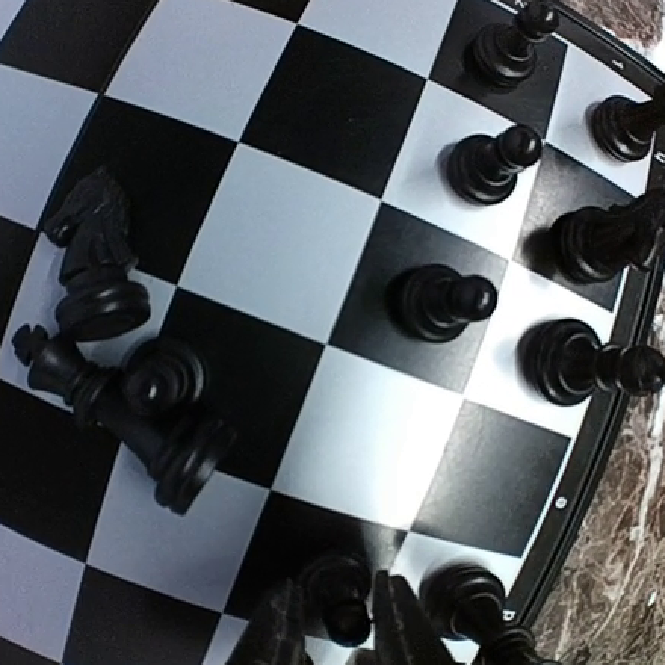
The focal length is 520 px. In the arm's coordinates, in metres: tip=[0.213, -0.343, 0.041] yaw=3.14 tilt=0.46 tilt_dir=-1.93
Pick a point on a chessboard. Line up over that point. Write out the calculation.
Chessboard: at (274, 106)
Where the gripper would land: (339, 599)
Offset right in the picture: about -0.010 m
Offset up in the picture: about 0.100 m
Picture right, in the arm's axes = (cos(yaw), sin(yaw)) = (cos(3.14), sin(3.14)) = (-1.000, 0.002)
Picture up, in the arm's axes = (-sin(yaw), cos(yaw)) = (-0.002, -1.000)
Move = offset right * picture right + offset up * picture up = -0.010 * (-1.000, 0.002) + 0.100 * (-0.002, -1.000) = (0.010, -0.100) m
New position = tip + move = (0.213, -0.343) + (0.010, -0.100) = (0.223, -0.443) m
Length of the move = sqrt(0.010^2 + (-0.100)^2) = 0.100 m
Lined up before moving (within 0.02 m)? 0.100 >= 0.02, so no
